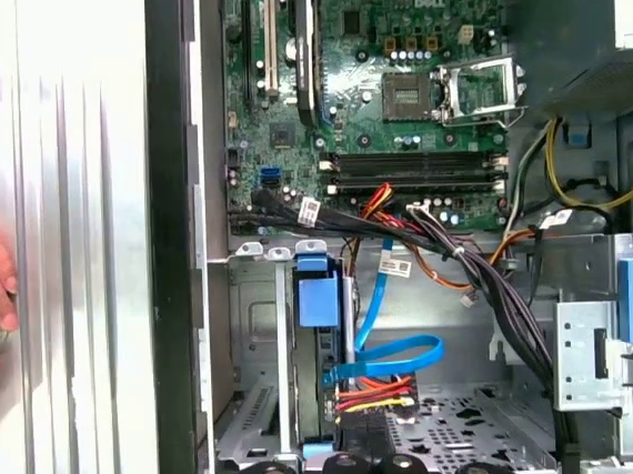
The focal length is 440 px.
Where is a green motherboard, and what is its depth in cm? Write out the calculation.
Position in the image: (335, 92)
Edge pixels: (225, 108), (481, 108)
Size in the image = 481 - 225 = 256 px
Physical size ~ 22.2 cm
Depth = focal length * physical size / size in the image = 440 * 22.2 / 256 = 38.2 cm
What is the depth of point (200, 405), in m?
0.232
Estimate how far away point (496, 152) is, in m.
0.379
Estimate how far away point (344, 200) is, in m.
0.379
